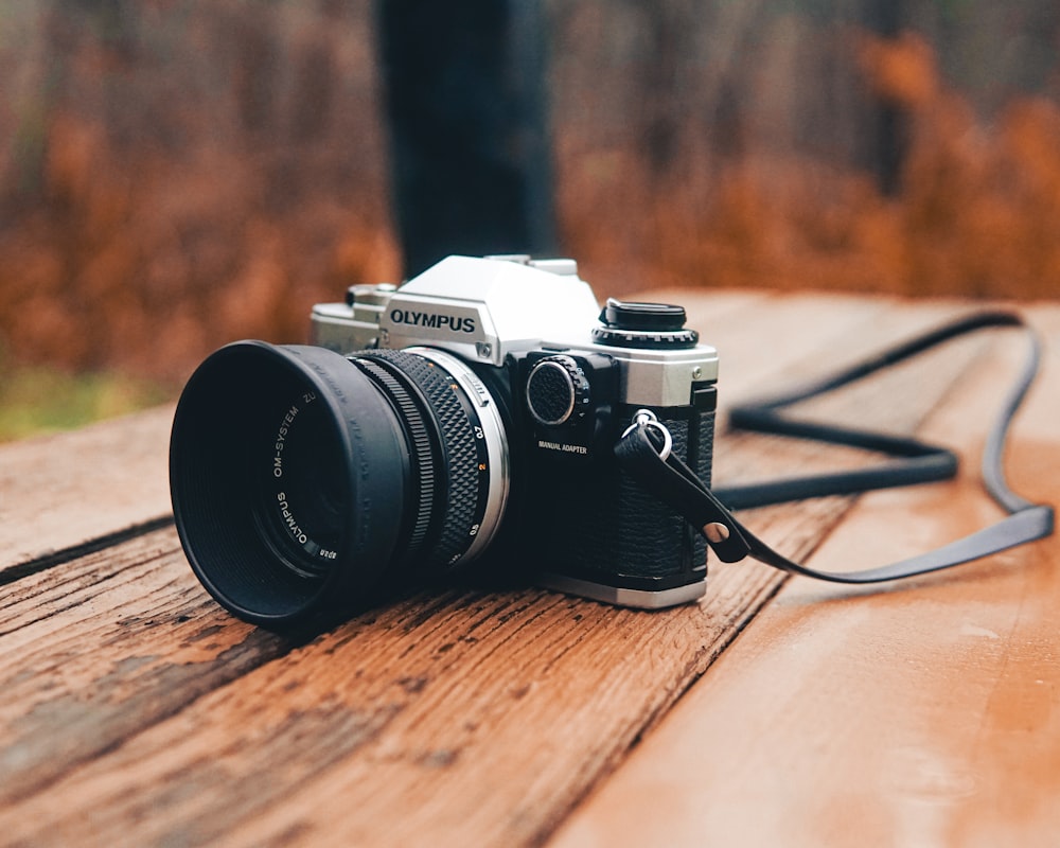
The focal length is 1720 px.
Say whether the focus ring at 451,453 is located less than 11 inches from the camera that shot this. (yes/no)
no
The camera at 441,446 is less than 24 inches from camera, true? (yes/no)
yes
Straight-line distance, the camera body at 553,414 to the focus ring at 451,453 (inches)?
1.2 inches
So how far away from us is the camera body in this picture (inches)?
17.7 inches
